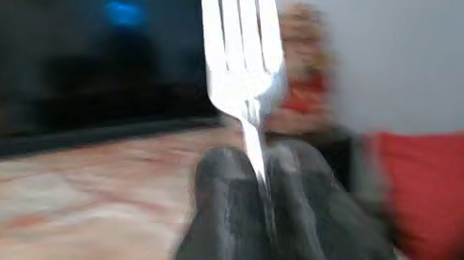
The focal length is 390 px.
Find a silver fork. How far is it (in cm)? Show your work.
Position in the image: (244, 63)
Edges: (208, 86), (286, 76)
Span in pixels = √((286 - 208)² + (86 - 76)²) = 79 px
Physical span ≈ 2.4 cm
Distance = focal length × physical span / span in pixels = 390 × 2.4 / 79 = 11.8 cm
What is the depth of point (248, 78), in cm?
11.7
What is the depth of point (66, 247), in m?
0.52
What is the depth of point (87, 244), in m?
0.52
